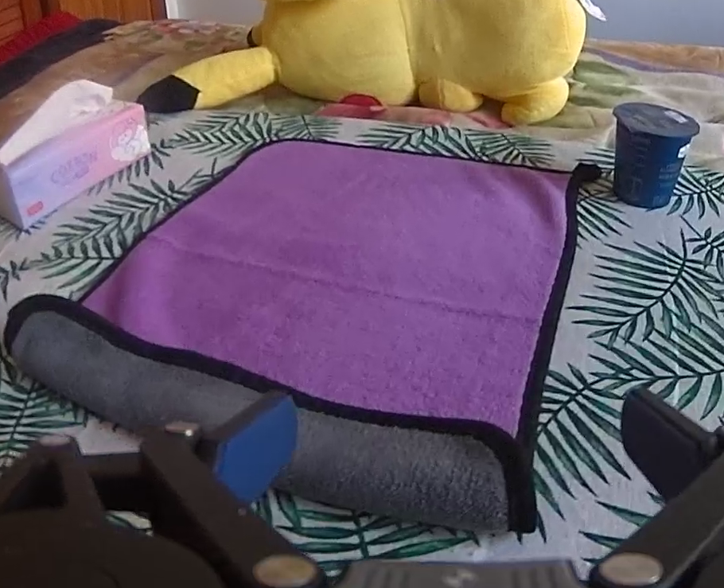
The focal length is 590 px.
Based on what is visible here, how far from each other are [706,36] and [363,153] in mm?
1307

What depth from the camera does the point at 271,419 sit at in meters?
0.124

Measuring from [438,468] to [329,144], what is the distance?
0.355 meters

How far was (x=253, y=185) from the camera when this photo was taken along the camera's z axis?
17.76 inches

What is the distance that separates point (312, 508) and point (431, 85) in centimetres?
50.2

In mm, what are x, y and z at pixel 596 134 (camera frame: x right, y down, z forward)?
(235, -162, 549)

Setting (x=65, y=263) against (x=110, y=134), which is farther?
(x=110, y=134)

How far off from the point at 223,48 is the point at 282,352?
0.716 metres

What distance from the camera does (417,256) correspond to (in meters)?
0.364

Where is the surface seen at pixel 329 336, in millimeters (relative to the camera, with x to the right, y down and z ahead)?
(-17, 23, 312)

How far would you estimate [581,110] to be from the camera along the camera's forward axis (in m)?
0.605

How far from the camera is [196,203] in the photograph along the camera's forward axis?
0.435m

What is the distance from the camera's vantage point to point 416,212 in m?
0.404

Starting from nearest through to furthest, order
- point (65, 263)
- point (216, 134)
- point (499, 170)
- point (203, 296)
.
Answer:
point (203, 296) < point (65, 263) < point (499, 170) < point (216, 134)

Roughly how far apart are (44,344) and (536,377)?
261 millimetres

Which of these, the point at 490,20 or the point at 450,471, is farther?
the point at 490,20

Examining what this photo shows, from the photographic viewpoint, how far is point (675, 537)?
0.058 meters

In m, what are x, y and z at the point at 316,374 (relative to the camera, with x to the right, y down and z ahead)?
(-0.023, 0.040, 0.291)

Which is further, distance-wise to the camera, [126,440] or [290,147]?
[290,147]

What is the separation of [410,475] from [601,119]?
0.503 m

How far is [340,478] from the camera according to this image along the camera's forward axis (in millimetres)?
227

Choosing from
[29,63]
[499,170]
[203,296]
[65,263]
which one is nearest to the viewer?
[203,296]

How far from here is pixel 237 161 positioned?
49.6 cm
